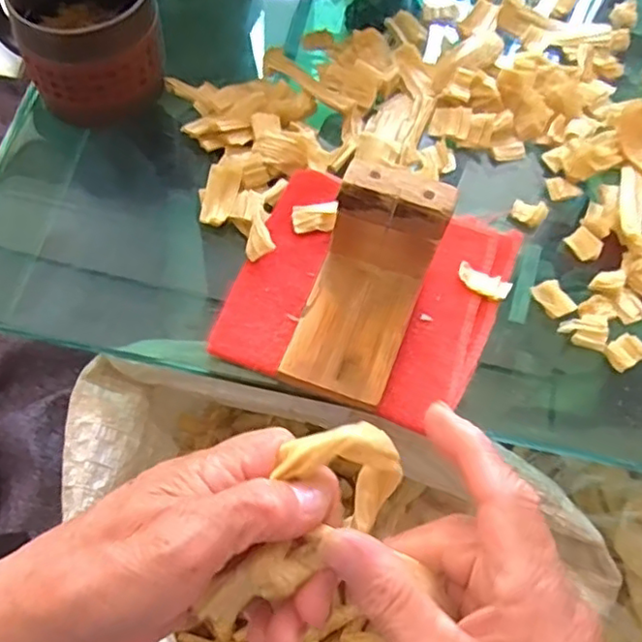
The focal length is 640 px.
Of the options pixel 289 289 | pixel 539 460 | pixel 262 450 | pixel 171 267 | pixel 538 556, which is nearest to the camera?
pixel 538 556

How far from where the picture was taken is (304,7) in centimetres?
96.6

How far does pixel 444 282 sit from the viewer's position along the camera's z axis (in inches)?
16.27

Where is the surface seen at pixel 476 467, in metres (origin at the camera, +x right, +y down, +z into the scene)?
(0.057, 0.054, 0.236)

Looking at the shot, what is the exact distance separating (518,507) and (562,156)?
319mm

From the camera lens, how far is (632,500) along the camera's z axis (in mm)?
616

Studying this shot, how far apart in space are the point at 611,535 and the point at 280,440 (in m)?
0.46

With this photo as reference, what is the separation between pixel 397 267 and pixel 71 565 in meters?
0.24

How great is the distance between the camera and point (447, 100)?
48.9 cm

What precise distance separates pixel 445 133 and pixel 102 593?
1.267ft

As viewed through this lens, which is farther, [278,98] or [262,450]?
[278,98]

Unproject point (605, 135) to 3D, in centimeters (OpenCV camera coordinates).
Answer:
(19.7, -12.8, 48.5)

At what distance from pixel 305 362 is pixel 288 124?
0.19m

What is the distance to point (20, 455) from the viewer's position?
61.6 cm

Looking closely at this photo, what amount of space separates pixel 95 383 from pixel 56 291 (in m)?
0.28

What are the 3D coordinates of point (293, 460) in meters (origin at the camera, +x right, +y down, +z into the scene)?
(-0.011, 0.056, 0.251)

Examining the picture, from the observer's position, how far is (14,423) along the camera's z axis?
611mm

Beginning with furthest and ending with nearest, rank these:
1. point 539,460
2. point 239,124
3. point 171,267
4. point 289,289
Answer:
point 171,267
point 539,460
point 239,124
point 289,289

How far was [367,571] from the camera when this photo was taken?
0.23m

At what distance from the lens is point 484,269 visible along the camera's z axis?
1.380 ft

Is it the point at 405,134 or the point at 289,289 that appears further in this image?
the point at 405,134

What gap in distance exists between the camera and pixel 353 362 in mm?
368

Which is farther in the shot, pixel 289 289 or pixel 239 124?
pixel 239 124
